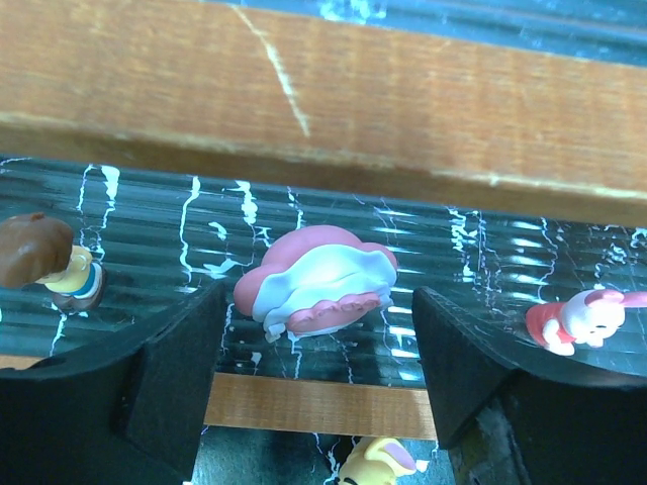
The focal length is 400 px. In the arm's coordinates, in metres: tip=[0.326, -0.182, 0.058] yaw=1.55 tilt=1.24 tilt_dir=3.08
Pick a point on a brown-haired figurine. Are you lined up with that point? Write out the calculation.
Brown-haired figurine: pixel (38, 253)
Where the gripper would land if it went straight down: (319, 297)
Offset right in the picture ~ -0.092 m
Offset up in the picture ~ 0.005 m
Picture right, in the arm's axes = (cos(yaw), sin(yaw)) = (cos(1.55), sin(1.55)) = (0.021, 1.000)
Picture up, in the arm's axes = (-sin(yaw), cos(yaw)) = (-1.000, 0.021)
Move = offset right * picture right + offset up * picture up = -0.092 * (0.021, 1.000) + 0.005 * (-1.000, 0.021) = (-0.007, -0.092) m
New position = tip + move = (0.326, -0.182) + (-0.007, -0.092) = (0.319, -0.274) m
Length of the move = sqrt((-0.007)**2 + (-0.092)**2) = 0.092 m
Lined up (within 0.02 m)? 0.092 >= 0.02, so no
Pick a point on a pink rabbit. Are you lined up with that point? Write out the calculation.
Pink rabbit: pixel (591, 315)
Where the gripper would land if it went straight down: (319, 297)
Offset right in the picture ~ 0.103 m
Offset up in the picture ~ -0.006 m
Picture right, in the arm's axes = (cos(yaw), sin(yaw)) = (cos(1.55), sin(1.55)) = (0.021, 1.000)
Picture up, in the arm's axes = (-sin(yaw), cos(yaw)) = (-1.000, 0.021)
Move = offset right * picture right + offset up * picture up = 0.103 * (0.021, 1.000) + (-0.006) * (-1.000, 0.021) = (0.008, 0.103) m
New position = tip + move = (0.326, -0.182) + (0.008, 0.103) = (0.334, -0.079) m
Length of the move = sqrt(0.008**2 + 0.103**2) = 0.103 m
Lined up (within 0.02 m)? 0.103 >= 0.02, so no
